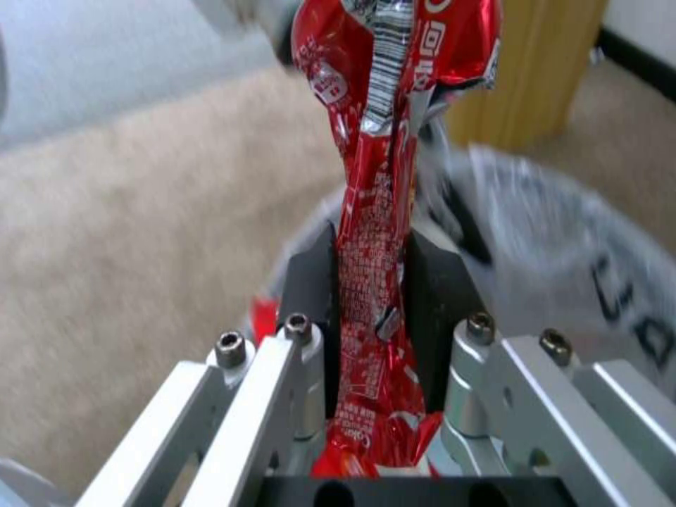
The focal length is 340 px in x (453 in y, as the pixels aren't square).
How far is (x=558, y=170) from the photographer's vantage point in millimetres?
830

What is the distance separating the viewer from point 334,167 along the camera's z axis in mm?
860
